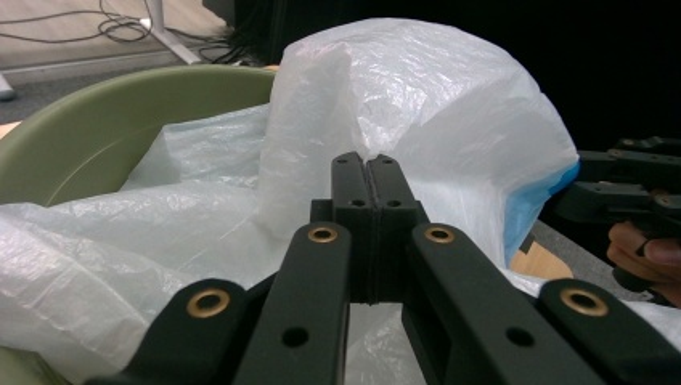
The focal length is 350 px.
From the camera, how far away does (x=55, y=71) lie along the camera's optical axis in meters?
1.42

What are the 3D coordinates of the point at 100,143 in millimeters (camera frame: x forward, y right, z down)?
(179, -124, -25)

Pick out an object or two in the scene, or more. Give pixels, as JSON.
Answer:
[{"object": "white film", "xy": [418, 89]}]

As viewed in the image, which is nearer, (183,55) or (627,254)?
(627,254)

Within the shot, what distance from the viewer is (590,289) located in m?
0.06

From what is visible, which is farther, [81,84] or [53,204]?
[81,84]

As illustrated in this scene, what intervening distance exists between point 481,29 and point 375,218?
1.15 meters

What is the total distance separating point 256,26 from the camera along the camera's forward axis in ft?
5.58

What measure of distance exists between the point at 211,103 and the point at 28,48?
1844 mm

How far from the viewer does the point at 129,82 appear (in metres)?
0.18

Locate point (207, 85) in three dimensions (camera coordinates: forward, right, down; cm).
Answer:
(21.6, -8.2, -6.7)

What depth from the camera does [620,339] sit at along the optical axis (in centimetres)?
5.1

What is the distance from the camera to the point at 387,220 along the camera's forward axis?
3.35 inches

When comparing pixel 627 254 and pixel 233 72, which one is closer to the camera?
pixel 233 72

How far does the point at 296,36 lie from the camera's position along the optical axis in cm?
156.3

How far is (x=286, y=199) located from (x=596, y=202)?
0.599 ft

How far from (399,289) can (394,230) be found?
1.7cm

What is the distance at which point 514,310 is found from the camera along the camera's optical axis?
5.4 cm
